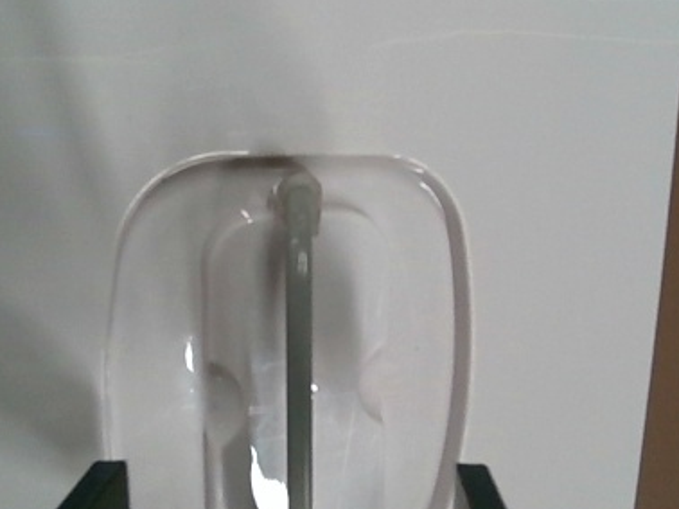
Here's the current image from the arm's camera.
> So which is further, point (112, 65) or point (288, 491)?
point (288, 491)
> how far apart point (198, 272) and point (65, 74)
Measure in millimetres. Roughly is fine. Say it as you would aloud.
sixty-one millimetres
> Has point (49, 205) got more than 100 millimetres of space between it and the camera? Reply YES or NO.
YES
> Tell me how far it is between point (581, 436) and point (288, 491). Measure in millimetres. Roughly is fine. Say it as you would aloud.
one hundred thirty-three millimetres
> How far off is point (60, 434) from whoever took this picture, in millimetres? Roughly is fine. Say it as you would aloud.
one hundred ninety millimetres
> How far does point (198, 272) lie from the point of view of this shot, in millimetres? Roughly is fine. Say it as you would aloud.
one hundred ninety-one millimetres
